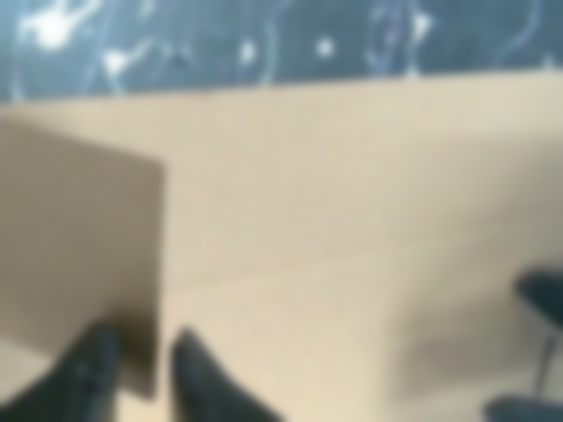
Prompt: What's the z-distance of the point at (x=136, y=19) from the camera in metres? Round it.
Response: 0.17 metres.

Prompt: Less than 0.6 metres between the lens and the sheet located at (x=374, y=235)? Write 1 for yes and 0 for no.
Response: 1

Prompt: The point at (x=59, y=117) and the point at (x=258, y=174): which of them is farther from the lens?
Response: The point at (x=258, y=174).

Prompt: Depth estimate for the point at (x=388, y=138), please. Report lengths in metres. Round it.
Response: 0.23 metres.

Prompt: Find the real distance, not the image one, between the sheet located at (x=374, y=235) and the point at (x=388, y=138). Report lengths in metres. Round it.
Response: 0.03 metres.

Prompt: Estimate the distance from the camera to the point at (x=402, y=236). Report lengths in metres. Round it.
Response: 0.25 metres.

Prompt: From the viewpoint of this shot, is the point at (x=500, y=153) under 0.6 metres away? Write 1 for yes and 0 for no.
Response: 1

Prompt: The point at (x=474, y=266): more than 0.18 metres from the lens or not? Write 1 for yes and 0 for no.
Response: 1

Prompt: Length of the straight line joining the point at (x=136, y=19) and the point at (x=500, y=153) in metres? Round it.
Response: 0.15 metres.

